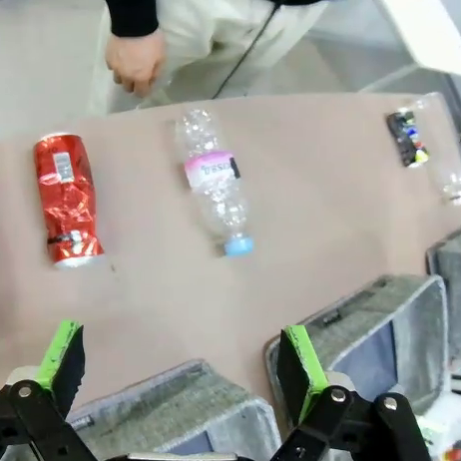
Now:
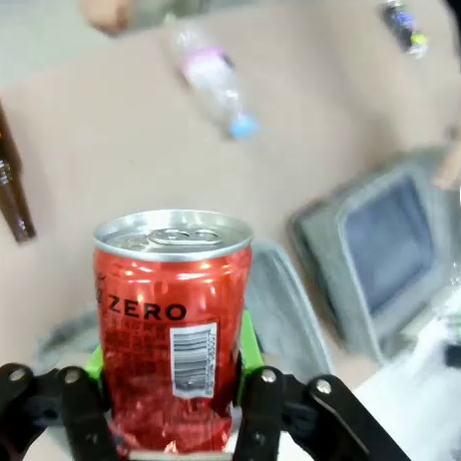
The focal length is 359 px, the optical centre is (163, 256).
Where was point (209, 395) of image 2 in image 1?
out of view
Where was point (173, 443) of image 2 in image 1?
out of view
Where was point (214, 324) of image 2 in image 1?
out of view
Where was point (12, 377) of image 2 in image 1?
on the gripper
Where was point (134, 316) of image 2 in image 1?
out of view
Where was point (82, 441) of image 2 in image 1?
on the gripper
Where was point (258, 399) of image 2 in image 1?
on the gripper
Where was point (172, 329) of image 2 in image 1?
out of view
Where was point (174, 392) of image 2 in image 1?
out of view
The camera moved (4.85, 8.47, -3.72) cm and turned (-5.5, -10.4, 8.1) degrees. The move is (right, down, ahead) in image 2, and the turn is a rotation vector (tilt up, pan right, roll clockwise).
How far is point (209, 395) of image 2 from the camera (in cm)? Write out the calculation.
In image 1: out of view, so can't triangulate
Depth by eye ≈ 11.2 cm
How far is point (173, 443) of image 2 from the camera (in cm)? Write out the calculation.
In image 1: out of view, so can't triangulate
Depth by eye ≈ 11.2 cm
